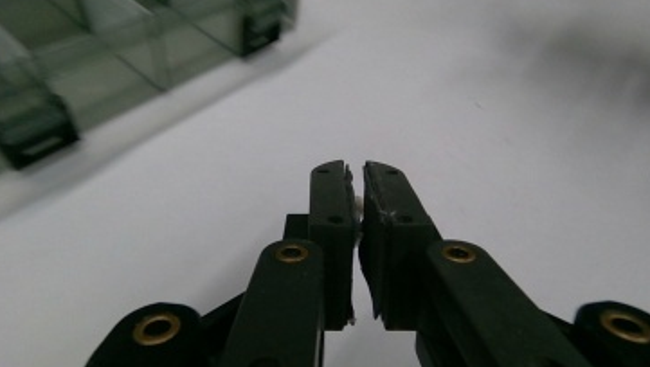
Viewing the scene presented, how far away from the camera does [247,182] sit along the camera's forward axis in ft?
0.555

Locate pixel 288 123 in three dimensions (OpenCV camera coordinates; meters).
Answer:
(-0.018, -0.030, 0.195)

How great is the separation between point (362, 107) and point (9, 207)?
0.161 metres

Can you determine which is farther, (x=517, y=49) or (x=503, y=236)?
(x=517, y=49)

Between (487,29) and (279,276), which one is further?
(487,29)

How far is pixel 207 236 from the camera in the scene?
150 mm

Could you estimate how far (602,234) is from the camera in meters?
0.181

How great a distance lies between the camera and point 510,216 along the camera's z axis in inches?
7.07

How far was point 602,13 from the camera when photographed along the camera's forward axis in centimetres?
33.3

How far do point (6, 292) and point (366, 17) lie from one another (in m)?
0.245

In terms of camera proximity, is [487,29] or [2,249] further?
[487,29]

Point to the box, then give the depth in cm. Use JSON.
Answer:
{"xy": [110, 42], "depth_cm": 15.3}

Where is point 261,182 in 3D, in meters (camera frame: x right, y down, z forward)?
(-0.027, 0.000, 0.170)

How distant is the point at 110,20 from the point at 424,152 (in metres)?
0.164

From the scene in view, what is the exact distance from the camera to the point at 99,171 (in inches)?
6.36

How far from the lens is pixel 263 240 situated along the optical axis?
6.03 inches

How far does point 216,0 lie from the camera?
181 mm

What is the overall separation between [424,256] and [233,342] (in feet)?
0.132
